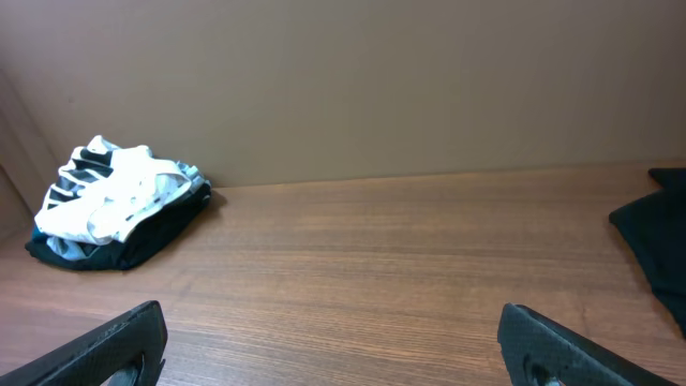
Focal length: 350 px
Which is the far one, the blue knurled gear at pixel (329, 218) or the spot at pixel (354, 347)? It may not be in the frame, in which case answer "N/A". N/A
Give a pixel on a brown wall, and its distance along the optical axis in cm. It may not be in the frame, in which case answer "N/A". (354, 86), 58 cm
